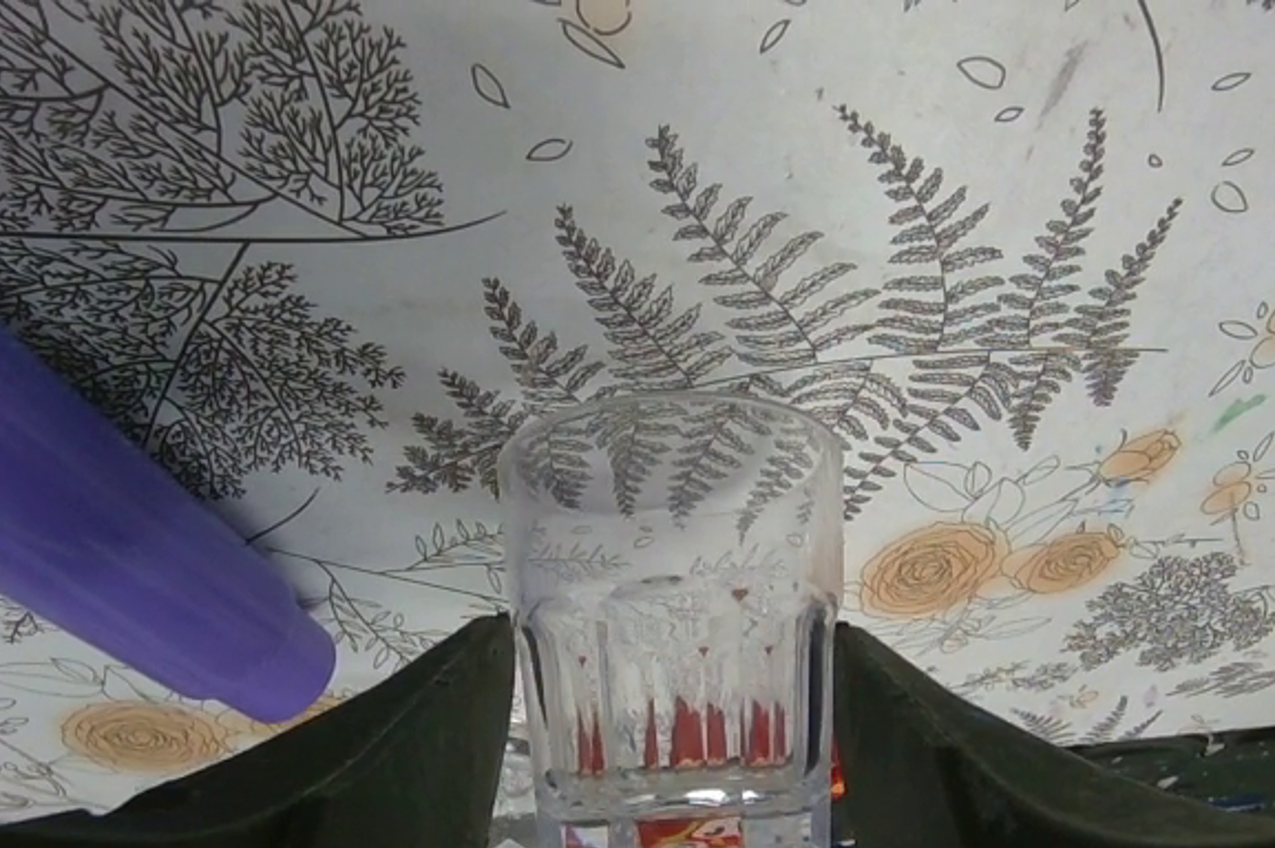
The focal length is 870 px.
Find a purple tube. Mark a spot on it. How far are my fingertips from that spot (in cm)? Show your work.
Where the fingertips would meet: at (670, 643), depth ≈ 14.9 cm
Purple tube: at (100, 542), depth ≈ 13.9 cm
Ahead = object depth - fingertip depth = 13.9 - 14.9 = -1.0 cm
Right of the fingertips ≈ -9.3 cm
Down from the fingertips ≈ -1.7 cm
Straight-line distance = sqrt(ahead^2 + right^2 + down^2) = sqrt((-1.0)^2 + (-9.3)^2 + (-1.7)^2) = 9.5 cm
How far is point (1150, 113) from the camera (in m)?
0.141
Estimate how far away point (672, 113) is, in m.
0.129
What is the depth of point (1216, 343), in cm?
18.2
